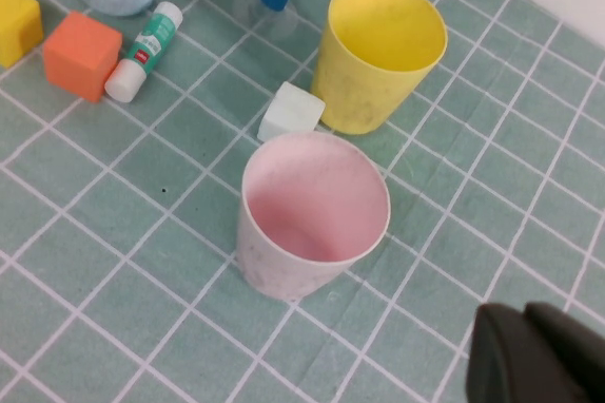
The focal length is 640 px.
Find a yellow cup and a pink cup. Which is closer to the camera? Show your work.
Yellow cup: pixel (384, 50), depth ≈ 45.9 cm
Pink cup: pixel (315, 213), depth ≈ 39.8 cm
Depths: 39.8 < 45.9
Answer: pink cup
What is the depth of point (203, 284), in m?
0.389
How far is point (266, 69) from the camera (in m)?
0.482
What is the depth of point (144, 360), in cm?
36.0
